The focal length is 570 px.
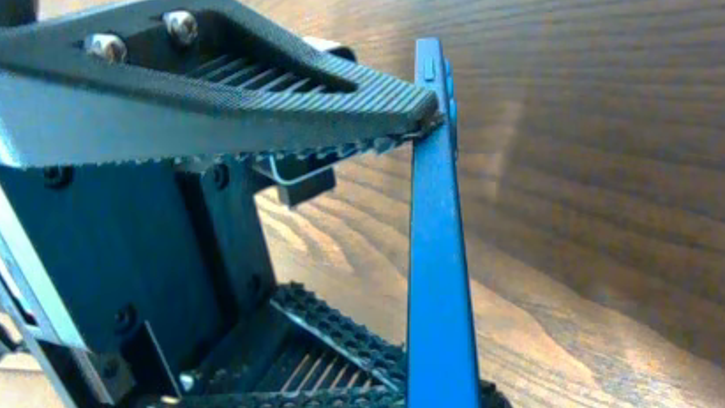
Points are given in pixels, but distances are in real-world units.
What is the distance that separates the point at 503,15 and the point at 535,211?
0.09 meters

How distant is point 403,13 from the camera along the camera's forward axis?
1.068 ft

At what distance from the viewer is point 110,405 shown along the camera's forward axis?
0.516ft

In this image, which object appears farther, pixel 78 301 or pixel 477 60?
pixel 477 60

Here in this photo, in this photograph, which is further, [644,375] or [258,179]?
[258,179]

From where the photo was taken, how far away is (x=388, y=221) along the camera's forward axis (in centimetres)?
28.3

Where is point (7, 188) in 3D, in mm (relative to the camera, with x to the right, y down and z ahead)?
(-66, -3, 116)

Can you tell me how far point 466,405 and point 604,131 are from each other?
143 millimetres

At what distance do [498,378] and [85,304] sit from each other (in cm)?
13.1

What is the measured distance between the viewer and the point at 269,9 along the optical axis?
1.818 ft

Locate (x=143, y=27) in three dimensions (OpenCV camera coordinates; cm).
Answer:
(-4.4, -3.6, 12.5)

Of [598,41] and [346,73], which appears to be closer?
[346,73]

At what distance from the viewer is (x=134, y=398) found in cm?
16.2

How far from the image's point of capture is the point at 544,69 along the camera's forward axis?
214mm

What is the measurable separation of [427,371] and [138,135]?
6.7cm

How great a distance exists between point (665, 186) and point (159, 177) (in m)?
0.14

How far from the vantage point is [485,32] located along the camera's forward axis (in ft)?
0.83

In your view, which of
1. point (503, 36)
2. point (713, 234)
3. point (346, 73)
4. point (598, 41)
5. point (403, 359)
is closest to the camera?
point (346, 73)

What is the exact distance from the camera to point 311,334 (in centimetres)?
18.0

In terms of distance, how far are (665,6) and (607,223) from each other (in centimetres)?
7.1

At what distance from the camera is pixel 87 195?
13.4 cm

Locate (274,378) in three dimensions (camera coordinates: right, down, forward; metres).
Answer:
(-0.025, 0.051, 0.169)

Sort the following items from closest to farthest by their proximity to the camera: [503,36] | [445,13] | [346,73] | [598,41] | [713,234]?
[346,73] < [713,234] < [598,41] < [503,36] < [445,13]
